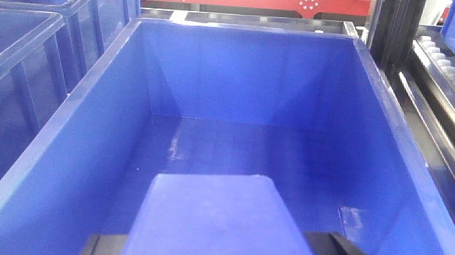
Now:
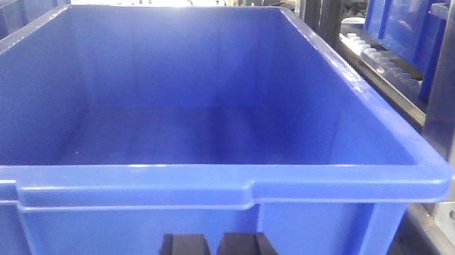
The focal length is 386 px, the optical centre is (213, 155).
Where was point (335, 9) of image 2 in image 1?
[412, 17]
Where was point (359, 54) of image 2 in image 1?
[429, 67]
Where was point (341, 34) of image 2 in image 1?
[415, 40]
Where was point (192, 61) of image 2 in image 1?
[255, 81]
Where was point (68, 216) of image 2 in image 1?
out of view
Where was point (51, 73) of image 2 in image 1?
[122, 97]
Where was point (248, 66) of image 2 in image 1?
[310, 91]
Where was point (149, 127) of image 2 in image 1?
[206, 145]
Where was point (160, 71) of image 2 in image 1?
[222, 87]
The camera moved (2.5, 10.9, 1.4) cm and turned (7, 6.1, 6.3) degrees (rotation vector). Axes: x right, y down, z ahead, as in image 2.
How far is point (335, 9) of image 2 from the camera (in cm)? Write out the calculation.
In image 1: (412, 17)
Lens distortion: small
With the camera's turn undone = (412, 17) rotated by (-7, -6.1, -6.3) degrees = (344, 56)
Disparity in y = 56 - 9 = 47 px
Pixels from centre = 56 - 155 = -99 px
Depth = (focal length · move down - pixels from centre · move ahead) / disparity = (386 · 10.9 - (-99) · 1.4) / 47 = (4207.4 - (-138.6)) / 47 = 4346 / 47 = 92.5 cm
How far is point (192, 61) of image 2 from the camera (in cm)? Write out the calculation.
In image 1: (255, 81)
Lens distortion: small
With the camera's turn undone = (255, 81) rotated by (-7, -6.1, -6.3) degrees = (208, 127)
Disparity in y = 127 - 61 = 66 px
Pixels from centre = 127 - 155 = -28 px
Depth = (focal length · move down - pixels from centre · move ahead) / disparity = (386 · 10.9 - (-28) · 1.4) / 66 = (4207.4 - (-39.2)) / 66 = 4246.6 / 66 = 64.3 cm
